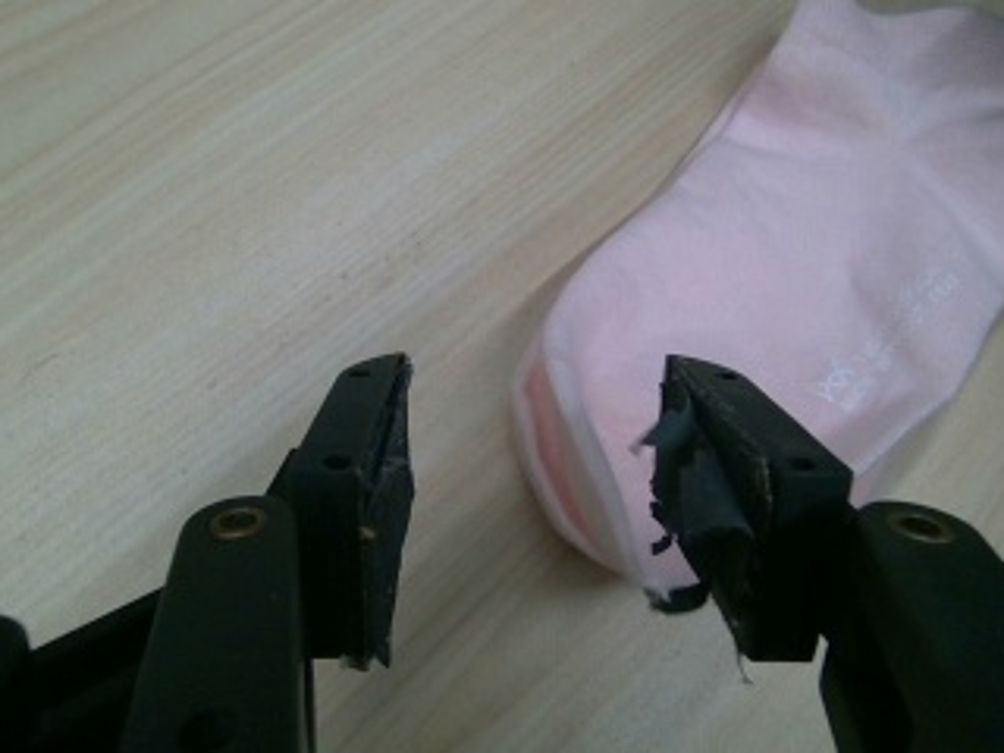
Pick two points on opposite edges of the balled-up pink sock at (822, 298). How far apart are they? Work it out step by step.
Actual size ≈ 8.3 cm
Edge pixels: (683, 165), (935, 405)
Size in the image = √((935 − 683)² + (405 − 165)²) = 348 px
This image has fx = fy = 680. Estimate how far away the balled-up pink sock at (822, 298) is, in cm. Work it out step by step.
Depth = focal length × actual size / size in the image = 680 × 8.3 / 348 = 16.2 cm
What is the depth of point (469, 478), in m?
0.145
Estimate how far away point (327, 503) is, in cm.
7.4
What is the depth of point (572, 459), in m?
0.118
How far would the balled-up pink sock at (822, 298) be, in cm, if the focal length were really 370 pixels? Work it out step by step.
Depth = focal length × actual size / size in the image = 370 × 8.3 / 348 = 8.8 cm
